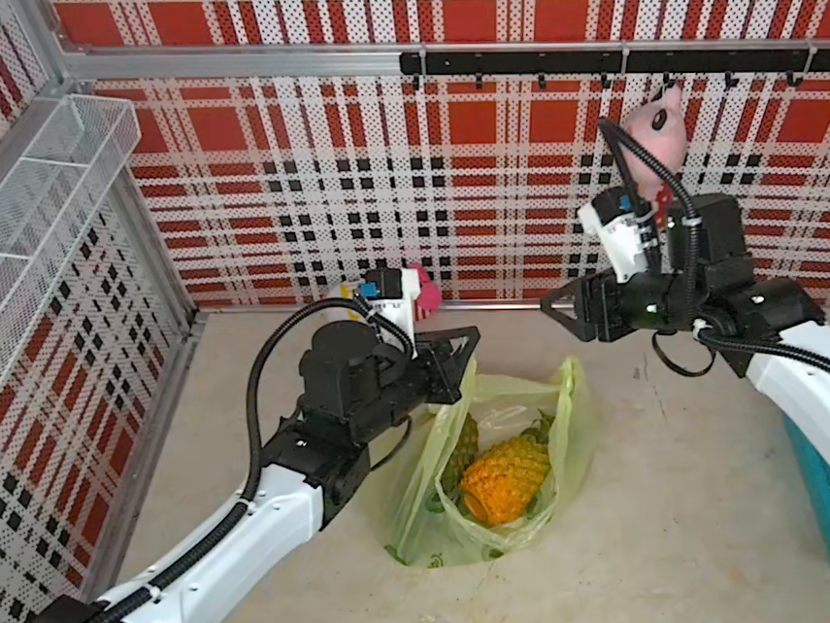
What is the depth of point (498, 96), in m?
0.981
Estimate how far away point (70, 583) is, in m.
0.952
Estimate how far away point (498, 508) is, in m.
0.911
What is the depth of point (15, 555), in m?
0.841
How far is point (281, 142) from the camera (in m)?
1.035
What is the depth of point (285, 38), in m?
0.909
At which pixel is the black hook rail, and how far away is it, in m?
(666, 61), 0.903 m
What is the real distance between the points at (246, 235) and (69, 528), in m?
0.510
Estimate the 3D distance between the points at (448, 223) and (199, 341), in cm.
47.2
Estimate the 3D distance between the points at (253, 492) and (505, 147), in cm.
68.6
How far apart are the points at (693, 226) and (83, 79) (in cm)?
81.4
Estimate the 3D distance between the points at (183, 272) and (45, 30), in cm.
42.6
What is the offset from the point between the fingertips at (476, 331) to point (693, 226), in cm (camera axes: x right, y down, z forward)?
19.5, -8.1, -16.7
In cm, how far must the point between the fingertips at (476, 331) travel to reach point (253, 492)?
31.8
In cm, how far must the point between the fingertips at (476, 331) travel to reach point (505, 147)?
39.4
